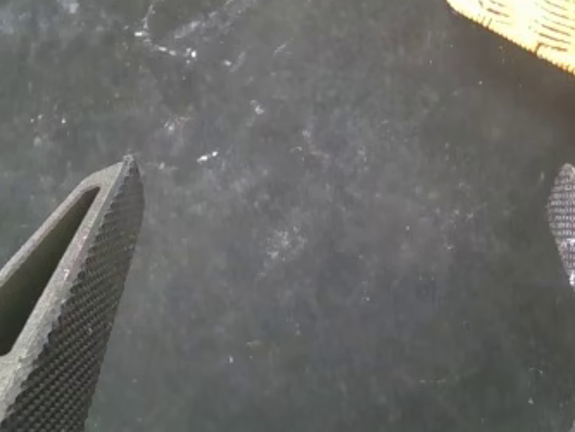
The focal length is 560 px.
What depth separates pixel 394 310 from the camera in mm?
240

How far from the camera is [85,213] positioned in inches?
4.44

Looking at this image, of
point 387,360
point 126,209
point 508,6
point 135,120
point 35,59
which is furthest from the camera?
point 35,59

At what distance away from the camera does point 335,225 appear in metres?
0.261

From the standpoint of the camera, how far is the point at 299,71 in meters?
0.298

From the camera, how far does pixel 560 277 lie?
22.8 centimetres

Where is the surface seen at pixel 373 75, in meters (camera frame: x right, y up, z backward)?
(0.045, 0.072, -0.286)

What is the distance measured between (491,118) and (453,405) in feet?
0.430

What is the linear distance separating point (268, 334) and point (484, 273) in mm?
97

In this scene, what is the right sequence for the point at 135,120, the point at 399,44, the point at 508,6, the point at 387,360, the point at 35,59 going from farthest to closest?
the point at 35,59 → the point at 135,120 → the point at 399,44 → the point at 508,6 → the point at 387,360

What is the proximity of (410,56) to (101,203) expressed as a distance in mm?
213

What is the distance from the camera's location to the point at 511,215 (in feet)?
0.795

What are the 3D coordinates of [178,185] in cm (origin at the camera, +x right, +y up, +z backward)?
(-5.6, 1.6, -29.1)

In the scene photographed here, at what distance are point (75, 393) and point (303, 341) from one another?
157 millimetres

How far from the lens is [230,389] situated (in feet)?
0.807

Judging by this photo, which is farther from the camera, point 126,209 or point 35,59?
point 35,59

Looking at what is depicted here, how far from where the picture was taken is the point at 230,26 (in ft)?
1.055

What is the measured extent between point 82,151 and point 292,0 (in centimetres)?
14.6

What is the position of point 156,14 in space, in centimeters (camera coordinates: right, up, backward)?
(-7.9, 12.2, -34.0)

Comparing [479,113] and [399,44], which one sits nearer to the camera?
[479,113]

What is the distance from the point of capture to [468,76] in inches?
10.70

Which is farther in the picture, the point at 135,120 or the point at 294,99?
the point at 135,120

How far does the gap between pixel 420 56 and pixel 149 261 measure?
17.1 centimetres
